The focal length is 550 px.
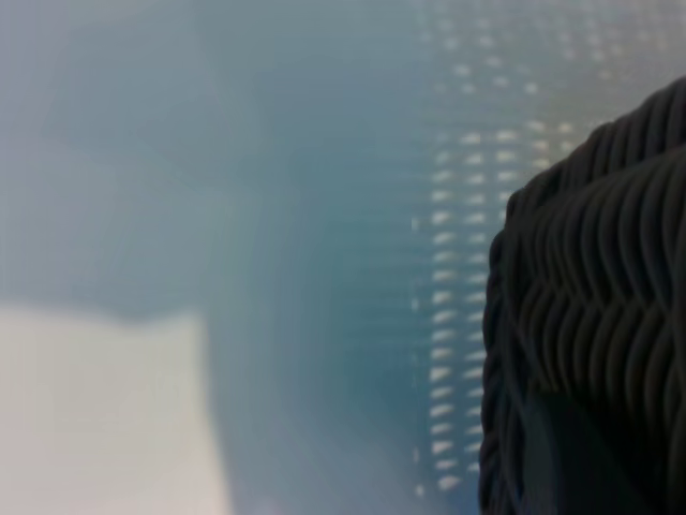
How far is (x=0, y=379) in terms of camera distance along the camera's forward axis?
0.028m

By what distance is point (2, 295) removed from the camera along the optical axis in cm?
2.8
